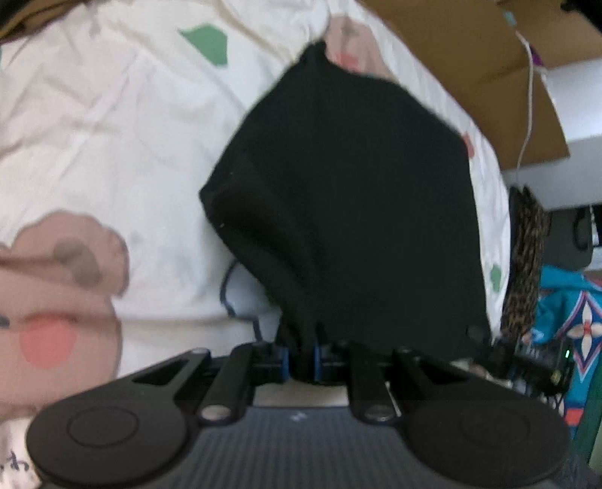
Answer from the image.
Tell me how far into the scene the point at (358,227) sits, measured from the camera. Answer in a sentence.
The camera is 20.6 cm from the point at (358,227).
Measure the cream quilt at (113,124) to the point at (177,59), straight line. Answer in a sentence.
My estimate is 6.9 cm.
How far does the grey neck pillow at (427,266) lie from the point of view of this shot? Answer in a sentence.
I can't answer that: there isn't a grey neck pillow in the photo.
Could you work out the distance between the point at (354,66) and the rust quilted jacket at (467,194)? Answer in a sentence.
I can't spot any rust quilted jacket.
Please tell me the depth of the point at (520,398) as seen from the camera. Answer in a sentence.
It's 5.3 cm away.
